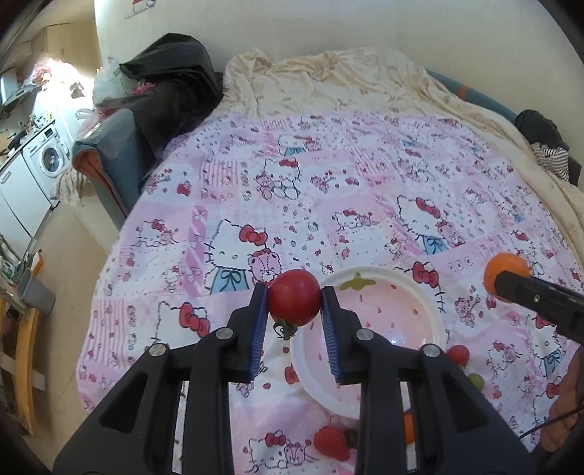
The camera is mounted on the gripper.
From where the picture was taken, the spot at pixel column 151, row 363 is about 2.2 in away.
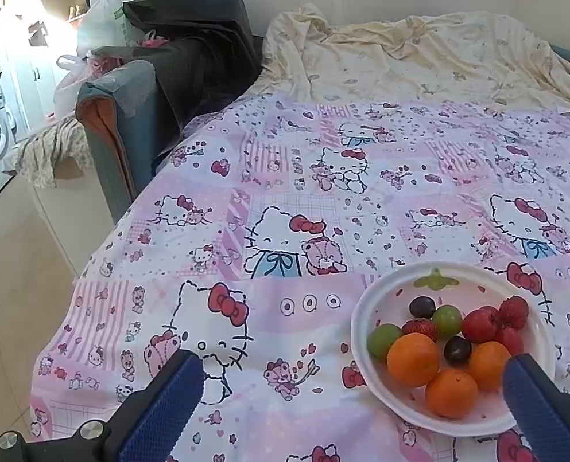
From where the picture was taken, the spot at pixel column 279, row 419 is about 9.5 in away.
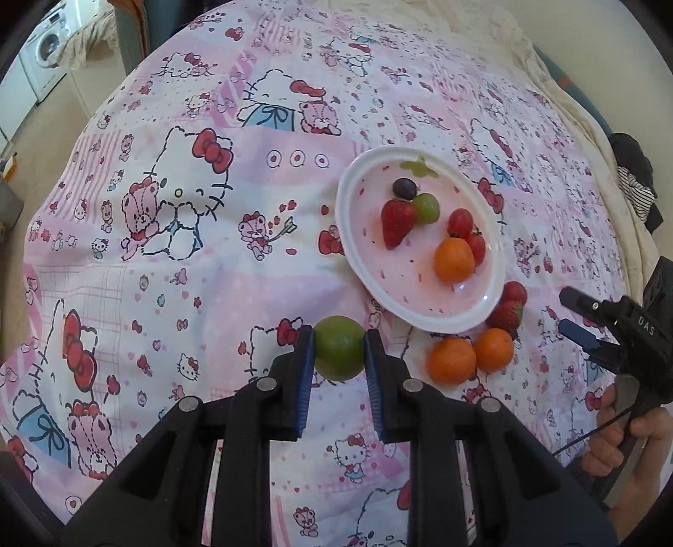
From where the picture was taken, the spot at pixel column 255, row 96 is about 9.2 in away.
